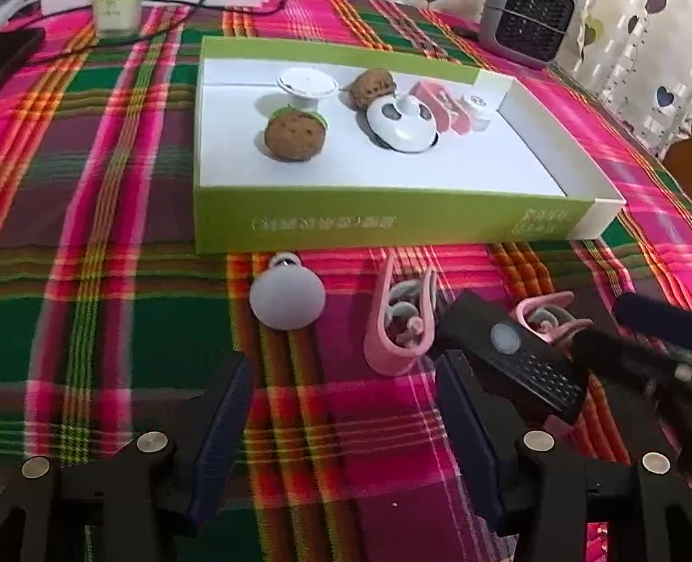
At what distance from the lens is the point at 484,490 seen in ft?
0.239

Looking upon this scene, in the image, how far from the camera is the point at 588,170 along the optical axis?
0.773 ft

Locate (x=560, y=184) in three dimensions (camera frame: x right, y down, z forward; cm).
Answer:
(15.2, -6.6, 26.1)

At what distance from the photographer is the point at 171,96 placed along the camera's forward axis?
0.729 feet

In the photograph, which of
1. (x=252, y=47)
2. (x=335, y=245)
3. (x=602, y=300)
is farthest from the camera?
(x=252, y=47)

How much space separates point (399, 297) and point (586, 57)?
2.552 ft

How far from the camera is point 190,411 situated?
0.283 feet

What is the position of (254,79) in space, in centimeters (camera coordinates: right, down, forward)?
(-5.8, -12.7, 23.8)

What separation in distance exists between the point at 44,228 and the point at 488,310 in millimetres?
188

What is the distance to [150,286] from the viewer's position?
14.6 centimetres

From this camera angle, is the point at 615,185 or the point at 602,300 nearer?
the point at 602,300

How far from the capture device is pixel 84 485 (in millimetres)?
64

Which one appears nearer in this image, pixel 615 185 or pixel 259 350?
pixel 259 350

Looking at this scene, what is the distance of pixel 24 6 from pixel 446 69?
0.482m

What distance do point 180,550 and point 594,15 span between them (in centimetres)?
88.6

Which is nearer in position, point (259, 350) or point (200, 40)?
point (259, 350)

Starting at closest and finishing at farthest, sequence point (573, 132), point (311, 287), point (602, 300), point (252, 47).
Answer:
point (311, 287), point (602, 300), point (252, 47), point (573, 132)

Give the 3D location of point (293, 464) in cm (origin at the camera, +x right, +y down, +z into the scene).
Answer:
(-1.6, 5.8, 12.1)

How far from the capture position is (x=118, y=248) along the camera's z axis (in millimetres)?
151

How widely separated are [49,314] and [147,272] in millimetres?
43

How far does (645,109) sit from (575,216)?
871 mm

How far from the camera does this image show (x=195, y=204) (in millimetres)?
137

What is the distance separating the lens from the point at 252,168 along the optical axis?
19.8cm
